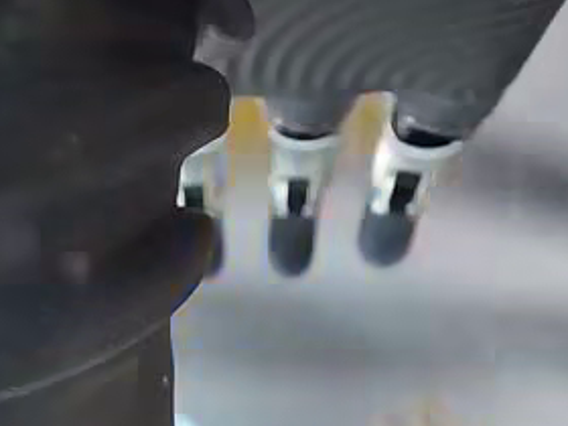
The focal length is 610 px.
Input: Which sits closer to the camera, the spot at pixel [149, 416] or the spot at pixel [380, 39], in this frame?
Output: spot at pixel [149, 416]
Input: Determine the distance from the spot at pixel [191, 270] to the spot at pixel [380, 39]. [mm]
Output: 46
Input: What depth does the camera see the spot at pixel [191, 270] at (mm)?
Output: 67
